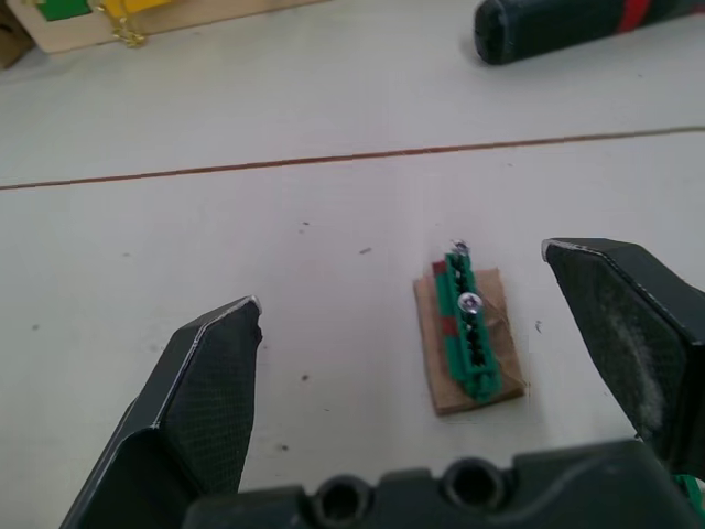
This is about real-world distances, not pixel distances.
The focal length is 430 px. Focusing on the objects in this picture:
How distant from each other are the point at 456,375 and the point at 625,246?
6.5 centimetres

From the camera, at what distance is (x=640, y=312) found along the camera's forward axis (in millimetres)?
67

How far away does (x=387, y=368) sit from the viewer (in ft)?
0.46

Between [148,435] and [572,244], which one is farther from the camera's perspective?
[572,244]

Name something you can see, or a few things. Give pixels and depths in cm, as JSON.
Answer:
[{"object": "small green screw strip", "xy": [467, 338], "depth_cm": 13.1}]

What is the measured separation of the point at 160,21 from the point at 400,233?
0.31m

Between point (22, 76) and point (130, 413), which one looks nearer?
point (130, 413)

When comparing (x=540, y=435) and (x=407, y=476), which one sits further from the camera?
(x=540, y=435)

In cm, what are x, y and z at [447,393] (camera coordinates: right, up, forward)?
(2.9, -3.9, 13.1)

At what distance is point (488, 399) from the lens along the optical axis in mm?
126

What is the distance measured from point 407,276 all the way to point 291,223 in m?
0.06

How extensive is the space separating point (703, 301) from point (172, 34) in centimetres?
40.5

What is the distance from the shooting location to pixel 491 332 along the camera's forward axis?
137 millimetres

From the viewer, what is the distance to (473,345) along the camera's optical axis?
12.9 cm

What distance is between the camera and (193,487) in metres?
0.07

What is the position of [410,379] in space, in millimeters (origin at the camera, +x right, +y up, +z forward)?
(18, -36, 139)

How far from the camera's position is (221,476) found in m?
0.07

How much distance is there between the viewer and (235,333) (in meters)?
0.09
